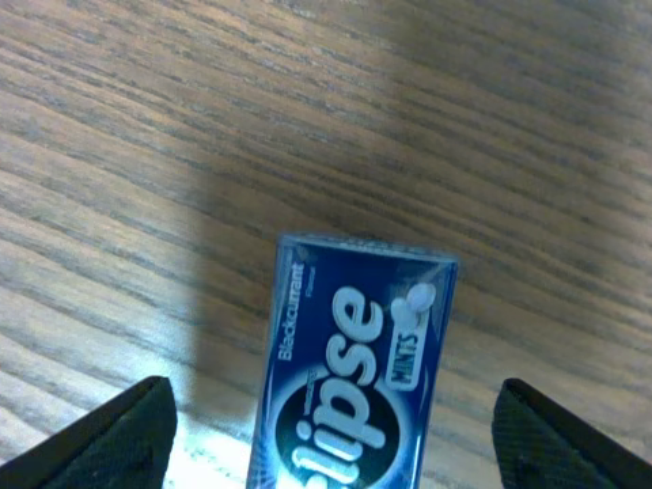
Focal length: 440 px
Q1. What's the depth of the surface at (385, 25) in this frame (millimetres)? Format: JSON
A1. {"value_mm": 110}

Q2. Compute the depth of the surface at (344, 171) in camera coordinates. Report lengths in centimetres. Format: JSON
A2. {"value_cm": 11.2}

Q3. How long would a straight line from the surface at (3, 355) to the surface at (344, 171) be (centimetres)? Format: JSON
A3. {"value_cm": 10.3}

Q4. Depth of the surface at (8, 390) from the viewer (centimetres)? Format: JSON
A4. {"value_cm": 11.8}

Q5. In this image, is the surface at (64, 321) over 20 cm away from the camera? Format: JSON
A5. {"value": false}

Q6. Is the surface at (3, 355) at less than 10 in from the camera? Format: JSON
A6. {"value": true}

